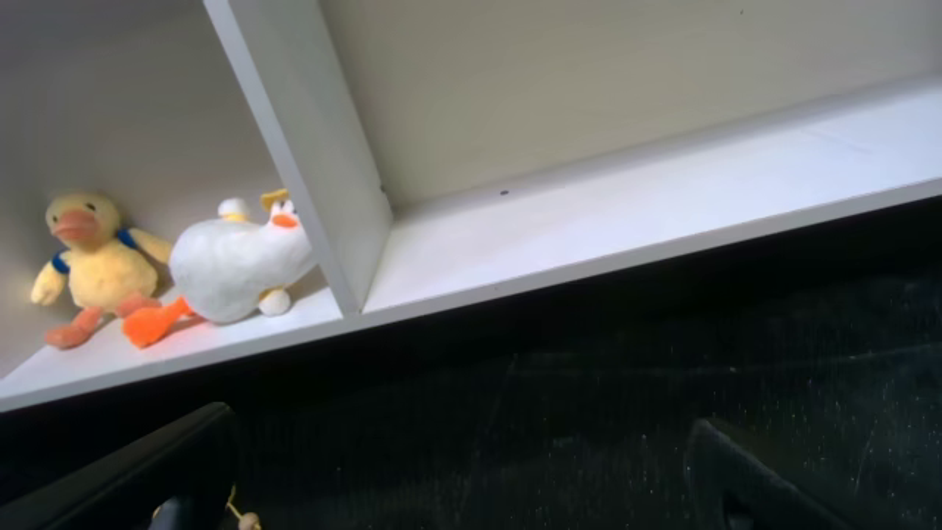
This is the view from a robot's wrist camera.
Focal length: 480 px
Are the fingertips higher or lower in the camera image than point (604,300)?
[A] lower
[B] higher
A
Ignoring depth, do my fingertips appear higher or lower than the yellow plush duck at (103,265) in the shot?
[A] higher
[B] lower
B
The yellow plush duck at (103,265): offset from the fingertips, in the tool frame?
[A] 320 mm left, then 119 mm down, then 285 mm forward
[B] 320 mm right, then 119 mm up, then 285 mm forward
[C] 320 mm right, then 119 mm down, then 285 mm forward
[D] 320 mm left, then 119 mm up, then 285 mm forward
A
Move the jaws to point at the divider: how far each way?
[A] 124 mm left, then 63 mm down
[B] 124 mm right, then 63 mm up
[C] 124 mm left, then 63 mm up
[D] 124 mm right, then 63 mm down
C
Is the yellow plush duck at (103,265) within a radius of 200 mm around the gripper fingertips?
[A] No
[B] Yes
A
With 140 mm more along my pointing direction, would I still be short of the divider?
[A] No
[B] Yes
B
